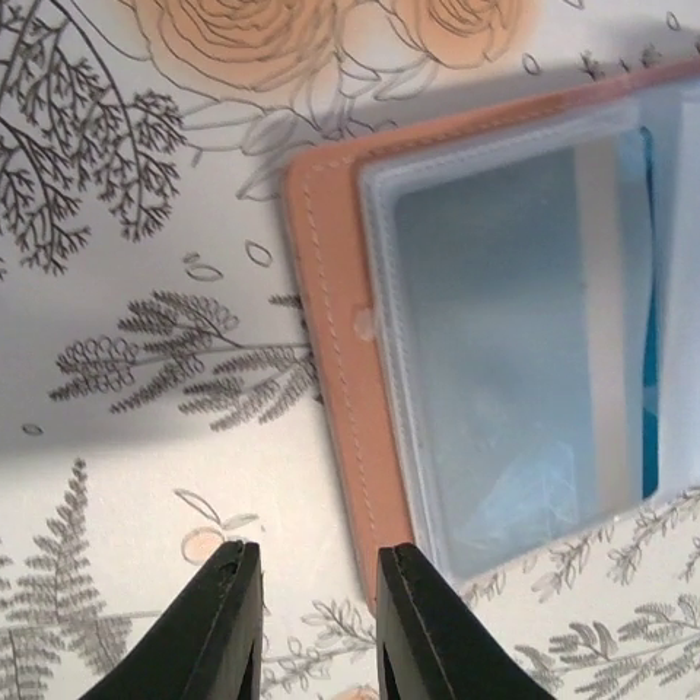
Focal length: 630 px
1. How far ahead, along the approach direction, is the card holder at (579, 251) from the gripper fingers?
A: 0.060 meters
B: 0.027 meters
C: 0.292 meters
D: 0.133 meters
A
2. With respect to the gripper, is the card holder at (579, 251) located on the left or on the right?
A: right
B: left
A
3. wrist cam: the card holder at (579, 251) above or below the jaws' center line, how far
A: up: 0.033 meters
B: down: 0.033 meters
A
